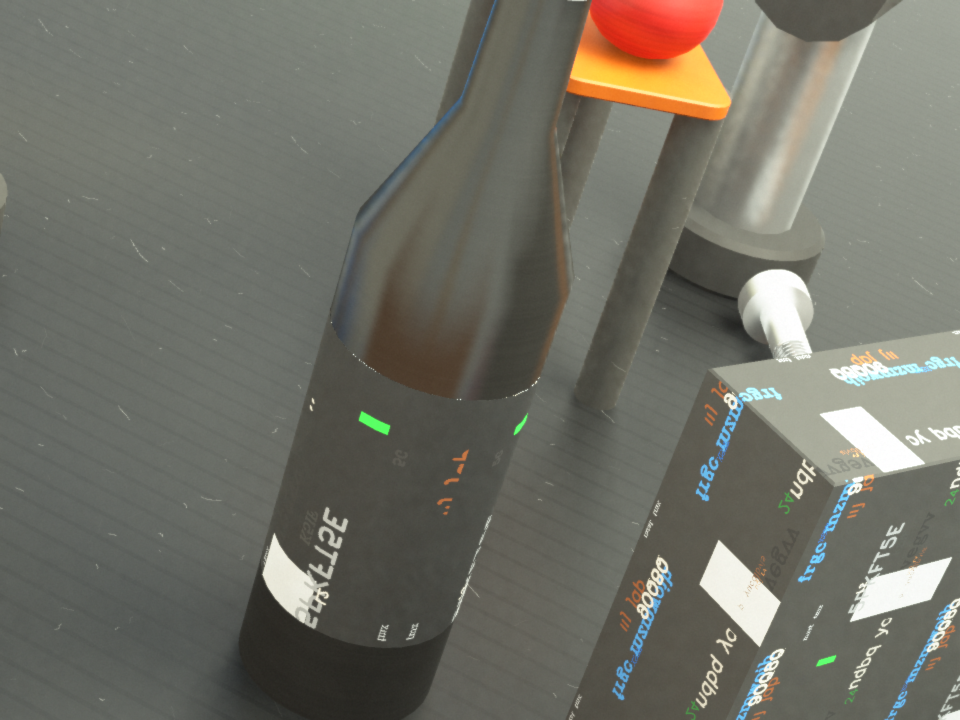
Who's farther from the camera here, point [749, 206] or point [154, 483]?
Point [749, 206]
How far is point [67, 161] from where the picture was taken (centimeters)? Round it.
101 centimeters
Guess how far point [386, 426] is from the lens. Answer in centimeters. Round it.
65 centimeters
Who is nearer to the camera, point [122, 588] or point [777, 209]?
Point [122, 588]
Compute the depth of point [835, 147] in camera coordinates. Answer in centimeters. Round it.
132 centimeters
